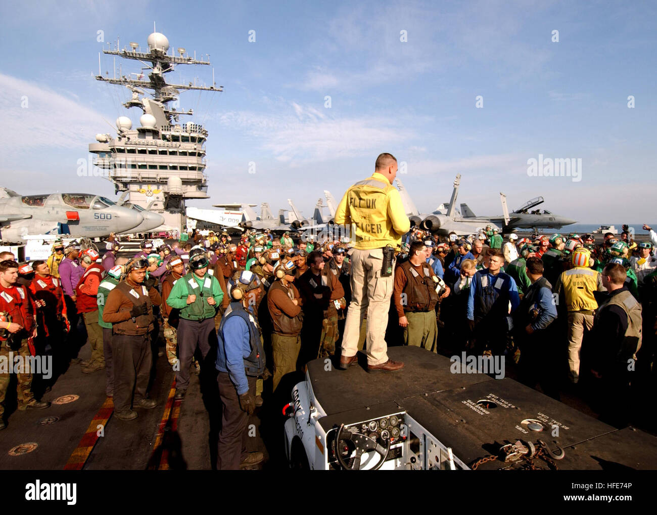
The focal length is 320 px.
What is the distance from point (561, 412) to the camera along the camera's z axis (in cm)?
236

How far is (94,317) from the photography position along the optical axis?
6.61m

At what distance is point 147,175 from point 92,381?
4346cm

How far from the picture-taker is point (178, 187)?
42.5 meters

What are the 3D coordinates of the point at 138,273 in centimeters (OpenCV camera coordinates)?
(-306, 26, 523)

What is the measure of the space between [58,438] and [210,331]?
2.39m

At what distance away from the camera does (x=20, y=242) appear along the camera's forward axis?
1591 centimetres

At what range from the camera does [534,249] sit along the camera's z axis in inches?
443

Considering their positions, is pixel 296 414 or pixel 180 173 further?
pixel 180 173

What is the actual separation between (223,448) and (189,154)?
157 feet

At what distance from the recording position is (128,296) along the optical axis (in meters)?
5.12

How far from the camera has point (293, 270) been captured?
6.84 m

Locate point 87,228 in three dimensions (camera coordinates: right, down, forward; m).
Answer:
(-12.84, -1.52, 17.31)

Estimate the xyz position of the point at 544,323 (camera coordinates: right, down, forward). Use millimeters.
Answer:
(3320, 1016, 5000)

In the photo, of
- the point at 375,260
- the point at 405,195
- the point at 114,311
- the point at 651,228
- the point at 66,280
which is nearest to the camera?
the point at 375,260

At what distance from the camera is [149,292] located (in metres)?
6.49

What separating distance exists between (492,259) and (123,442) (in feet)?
20.6

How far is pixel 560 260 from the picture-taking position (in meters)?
7.88

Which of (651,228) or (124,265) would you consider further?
(651,228)

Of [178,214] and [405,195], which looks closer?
[405,195]

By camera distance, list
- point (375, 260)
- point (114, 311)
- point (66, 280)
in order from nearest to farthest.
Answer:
point (375, 260) < point (114, 311) < point (66, 280)

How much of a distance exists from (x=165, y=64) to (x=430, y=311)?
192 feet

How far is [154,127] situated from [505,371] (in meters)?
49.9
